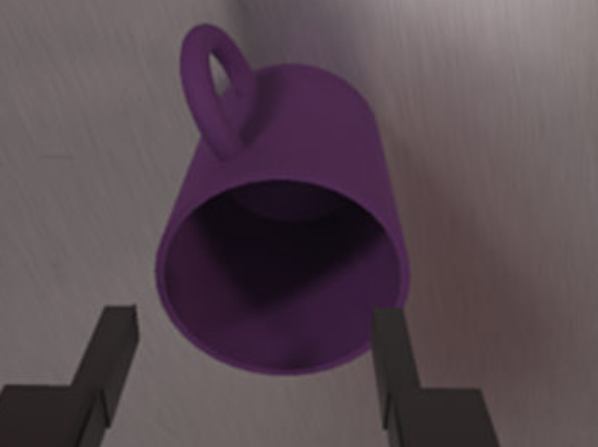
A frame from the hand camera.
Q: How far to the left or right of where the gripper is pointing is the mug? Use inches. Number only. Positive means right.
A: +0.1
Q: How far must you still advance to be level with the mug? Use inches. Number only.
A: 4.5
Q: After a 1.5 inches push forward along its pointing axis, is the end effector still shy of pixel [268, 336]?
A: yes
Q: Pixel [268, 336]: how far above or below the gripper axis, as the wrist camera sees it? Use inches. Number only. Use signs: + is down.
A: +2.1
